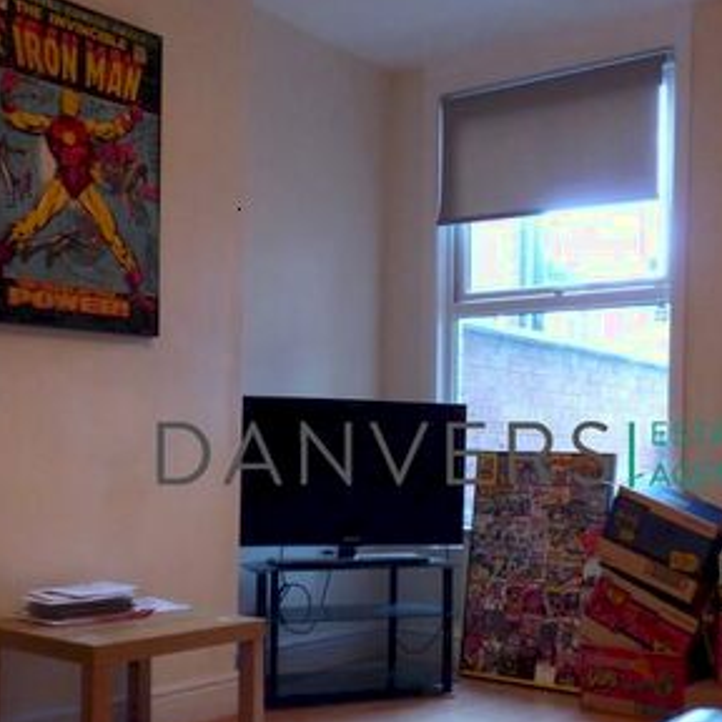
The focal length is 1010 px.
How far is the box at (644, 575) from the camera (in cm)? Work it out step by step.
Edges: (596, 548), (700, 596)
Real span ≈ 41.8 cm
Apparent span = sqrt((700 - 596)^2 + (596 - 548)^2) = 115 px
Depth = focal length * real span / apparent span = 1010 * 41.8 / 115 = 367.1 cm
